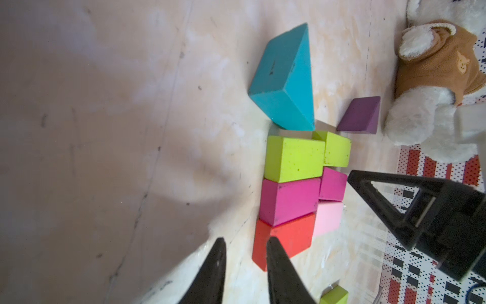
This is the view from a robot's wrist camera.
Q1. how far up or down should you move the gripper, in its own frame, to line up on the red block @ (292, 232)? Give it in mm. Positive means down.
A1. 24

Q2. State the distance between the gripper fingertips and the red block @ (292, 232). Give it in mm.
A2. 52

